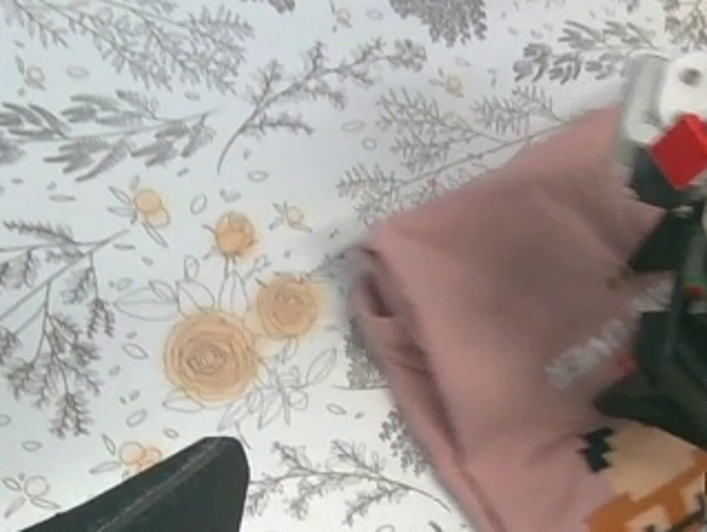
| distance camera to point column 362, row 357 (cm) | 40.5 |
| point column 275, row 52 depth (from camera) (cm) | 43.1 |
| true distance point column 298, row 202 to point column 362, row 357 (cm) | 7.8 |
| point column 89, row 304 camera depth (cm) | 37.3 |
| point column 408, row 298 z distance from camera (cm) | 39.4 |
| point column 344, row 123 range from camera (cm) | 43.3 |
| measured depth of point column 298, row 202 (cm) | 41.5 |
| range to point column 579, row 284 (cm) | 43.1 |
